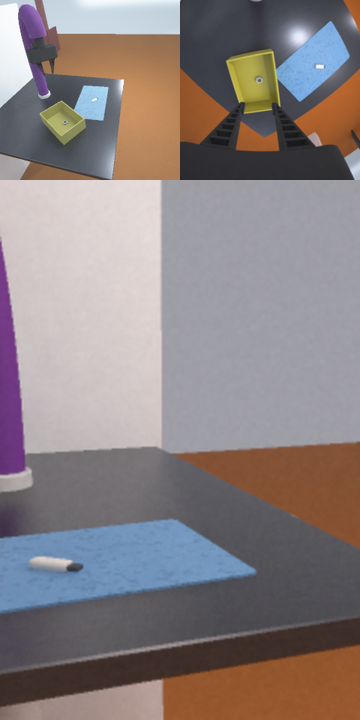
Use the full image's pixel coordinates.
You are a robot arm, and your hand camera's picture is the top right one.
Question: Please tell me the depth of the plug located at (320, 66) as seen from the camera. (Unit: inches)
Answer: 17.2 in.

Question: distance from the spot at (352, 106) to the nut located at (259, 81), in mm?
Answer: 2006 mm.

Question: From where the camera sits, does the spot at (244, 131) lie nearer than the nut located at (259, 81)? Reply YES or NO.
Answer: NO.

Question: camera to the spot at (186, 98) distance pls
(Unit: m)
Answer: 1.288 m.

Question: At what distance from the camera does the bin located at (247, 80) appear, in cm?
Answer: 45.0 cm.

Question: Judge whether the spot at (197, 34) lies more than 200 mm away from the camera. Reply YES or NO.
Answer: YES.

